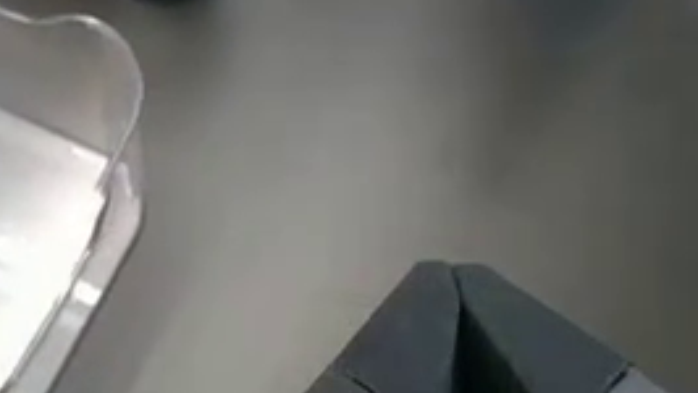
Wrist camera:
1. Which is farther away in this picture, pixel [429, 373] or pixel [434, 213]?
Pixel [434, 213].
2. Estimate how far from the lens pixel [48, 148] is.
About 37.1 centimeters.
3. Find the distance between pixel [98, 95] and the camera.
About 38.3 centimeters.
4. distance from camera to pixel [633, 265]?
About 38.3 centimeters.
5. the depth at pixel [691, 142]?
About 40.6 centimeters.
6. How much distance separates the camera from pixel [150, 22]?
About 39.8 centimeters.
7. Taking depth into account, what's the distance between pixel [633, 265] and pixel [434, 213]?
About 9.4 centimeters.
